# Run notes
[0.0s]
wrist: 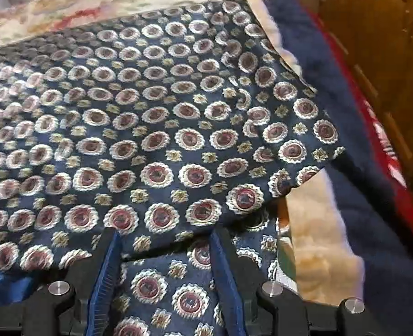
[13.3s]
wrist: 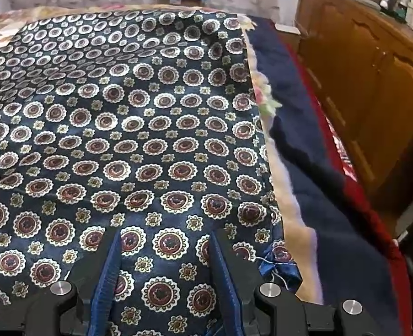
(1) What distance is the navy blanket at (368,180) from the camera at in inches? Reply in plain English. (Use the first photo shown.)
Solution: 17 inches, roughly.
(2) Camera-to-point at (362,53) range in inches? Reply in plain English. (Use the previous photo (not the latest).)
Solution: The point at (362,53) sits about 49 inches away.
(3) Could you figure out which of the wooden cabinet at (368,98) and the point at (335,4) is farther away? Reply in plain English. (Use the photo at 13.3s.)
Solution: The point at (335,4) is more distant.
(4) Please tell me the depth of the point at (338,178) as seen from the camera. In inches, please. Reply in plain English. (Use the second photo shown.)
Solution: The camera is 21 inches from the point at (338,178).
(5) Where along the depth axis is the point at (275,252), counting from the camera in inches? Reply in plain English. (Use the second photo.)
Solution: Roughly 6 inches.
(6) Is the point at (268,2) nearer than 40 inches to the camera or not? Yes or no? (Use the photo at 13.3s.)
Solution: no
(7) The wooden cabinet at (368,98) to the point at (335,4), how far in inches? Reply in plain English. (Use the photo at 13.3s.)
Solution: Around 26 inches, point to point.
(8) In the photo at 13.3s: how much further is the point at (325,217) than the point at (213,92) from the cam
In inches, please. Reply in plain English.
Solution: The point at (325,217) sits 11 inches further back.
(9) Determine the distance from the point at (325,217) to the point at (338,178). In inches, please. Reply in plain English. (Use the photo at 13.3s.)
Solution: Straight line: 4 inches.
